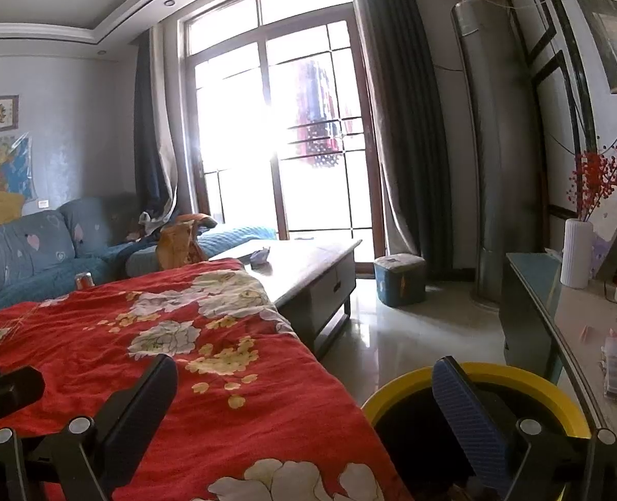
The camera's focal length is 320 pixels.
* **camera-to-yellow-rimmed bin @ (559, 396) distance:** 0.8 feet
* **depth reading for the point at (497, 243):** 5.0 feet
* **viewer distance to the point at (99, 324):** 1.5 feet
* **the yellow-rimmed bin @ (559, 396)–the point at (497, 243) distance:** 4.9 feet
